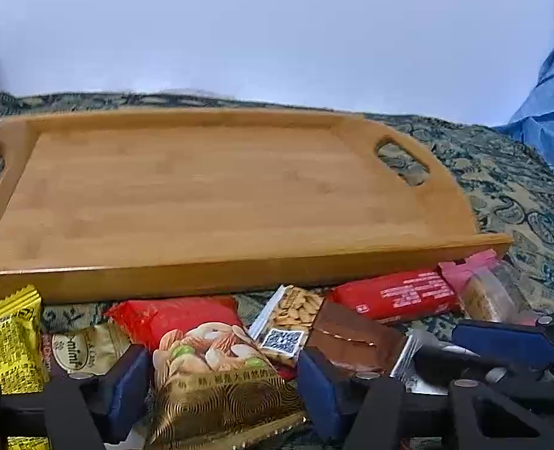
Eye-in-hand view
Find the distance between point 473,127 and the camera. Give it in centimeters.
71.4 cm
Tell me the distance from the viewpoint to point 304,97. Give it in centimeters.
70.8 cm
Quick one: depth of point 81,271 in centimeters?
20.6 cm
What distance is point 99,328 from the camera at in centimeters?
20.4 cm
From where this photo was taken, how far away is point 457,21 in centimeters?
68.4 cm
